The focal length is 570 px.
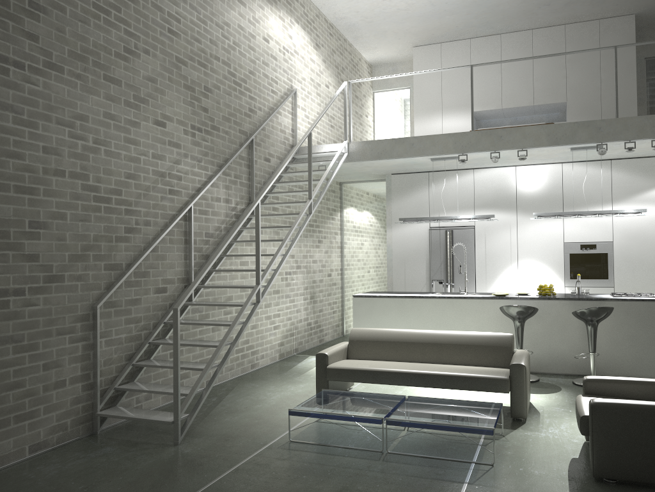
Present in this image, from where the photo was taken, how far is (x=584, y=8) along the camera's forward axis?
10.3 m

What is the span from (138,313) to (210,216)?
1664mm

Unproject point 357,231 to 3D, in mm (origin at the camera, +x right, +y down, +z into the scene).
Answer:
(574, -278, 10942)

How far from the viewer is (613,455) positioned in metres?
3.75

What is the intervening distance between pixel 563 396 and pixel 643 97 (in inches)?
305

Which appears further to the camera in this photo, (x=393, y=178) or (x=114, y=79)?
(x=393, y=178)

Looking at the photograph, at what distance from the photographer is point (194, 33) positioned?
659cm

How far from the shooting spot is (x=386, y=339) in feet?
20.7

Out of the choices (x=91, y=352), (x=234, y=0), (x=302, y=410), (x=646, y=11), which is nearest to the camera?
(x=302, y=410)

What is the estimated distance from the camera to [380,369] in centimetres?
564

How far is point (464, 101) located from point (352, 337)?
23.1 ft

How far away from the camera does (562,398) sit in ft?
19.8

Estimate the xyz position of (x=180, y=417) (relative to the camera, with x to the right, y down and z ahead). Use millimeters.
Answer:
(-1219, 1414, 4689)

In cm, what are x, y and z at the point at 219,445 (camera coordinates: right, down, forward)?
(-89, 163, 465)

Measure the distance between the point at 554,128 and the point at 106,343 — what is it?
243 inches

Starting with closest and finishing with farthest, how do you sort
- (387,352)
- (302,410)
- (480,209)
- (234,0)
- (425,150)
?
(302,410) < (387,352) < (234,0) < (425,150) < (480,209)

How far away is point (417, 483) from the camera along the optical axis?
12.5ft

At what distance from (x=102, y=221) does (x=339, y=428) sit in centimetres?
285

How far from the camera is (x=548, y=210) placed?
9.08 m

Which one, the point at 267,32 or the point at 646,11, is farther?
the point at 646,11

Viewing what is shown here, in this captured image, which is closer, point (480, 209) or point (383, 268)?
point (480, 209)

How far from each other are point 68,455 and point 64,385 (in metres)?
0.58

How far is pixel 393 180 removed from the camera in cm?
1002
